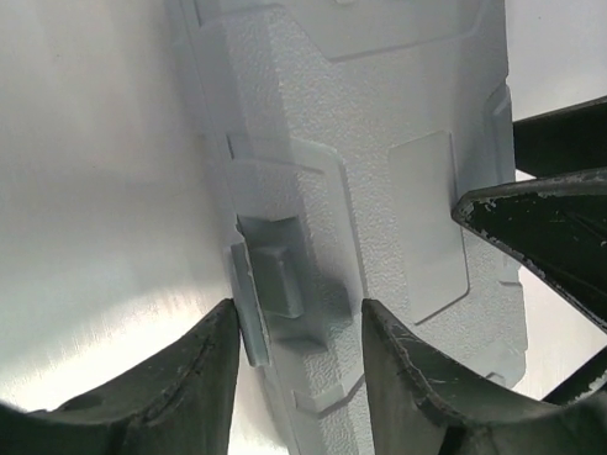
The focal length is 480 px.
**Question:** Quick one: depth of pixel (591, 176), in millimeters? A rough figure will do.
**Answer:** 141 mm

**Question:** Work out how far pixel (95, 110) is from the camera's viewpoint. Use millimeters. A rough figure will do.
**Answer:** 148 mm

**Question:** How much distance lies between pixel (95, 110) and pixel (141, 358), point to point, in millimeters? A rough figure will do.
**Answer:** 83 mm

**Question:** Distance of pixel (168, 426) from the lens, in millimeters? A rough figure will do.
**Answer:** 69 mm

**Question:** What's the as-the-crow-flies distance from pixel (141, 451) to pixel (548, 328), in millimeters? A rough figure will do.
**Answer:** 324 mm

